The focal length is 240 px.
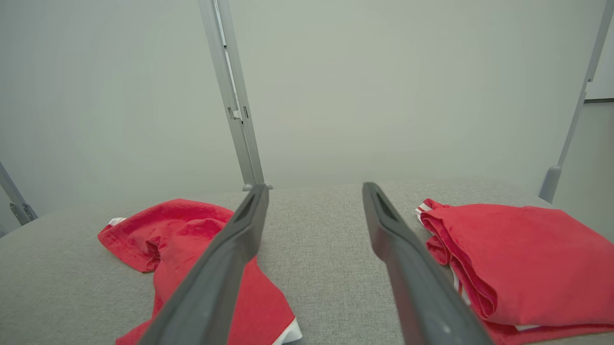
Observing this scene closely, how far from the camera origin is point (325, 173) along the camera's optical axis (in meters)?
0.798

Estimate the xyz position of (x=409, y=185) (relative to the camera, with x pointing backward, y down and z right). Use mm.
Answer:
(-463, 26, 202)

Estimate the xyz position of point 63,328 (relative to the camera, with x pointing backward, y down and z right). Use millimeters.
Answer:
(-243, 173, -268)

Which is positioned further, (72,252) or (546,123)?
(546,123)

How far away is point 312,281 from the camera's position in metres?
0.269

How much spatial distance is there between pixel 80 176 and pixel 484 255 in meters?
1.220

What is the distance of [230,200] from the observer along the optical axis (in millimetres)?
478

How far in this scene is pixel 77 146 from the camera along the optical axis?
2.697 ft

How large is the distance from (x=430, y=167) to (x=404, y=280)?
2.585 feet

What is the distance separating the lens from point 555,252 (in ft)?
0.776

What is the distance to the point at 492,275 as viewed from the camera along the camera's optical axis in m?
0.208

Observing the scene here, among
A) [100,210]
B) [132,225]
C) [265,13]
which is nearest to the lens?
[132,225]

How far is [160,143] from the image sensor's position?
797 mm

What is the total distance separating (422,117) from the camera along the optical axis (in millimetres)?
700

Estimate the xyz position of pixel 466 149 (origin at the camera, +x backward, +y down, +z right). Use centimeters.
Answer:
(-72.8, -7.1, 49.9)

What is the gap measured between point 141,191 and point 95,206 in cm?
38.7

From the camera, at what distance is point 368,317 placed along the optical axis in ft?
0.742

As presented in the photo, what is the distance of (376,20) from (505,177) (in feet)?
2.092

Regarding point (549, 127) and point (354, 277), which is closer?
point (354, 277)

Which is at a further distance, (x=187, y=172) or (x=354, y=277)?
(x=187, y=172)

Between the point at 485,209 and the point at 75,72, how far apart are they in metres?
1.107

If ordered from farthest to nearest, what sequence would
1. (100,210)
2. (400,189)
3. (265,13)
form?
(265,13), (100,210), (400,189)

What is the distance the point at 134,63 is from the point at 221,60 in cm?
27.4
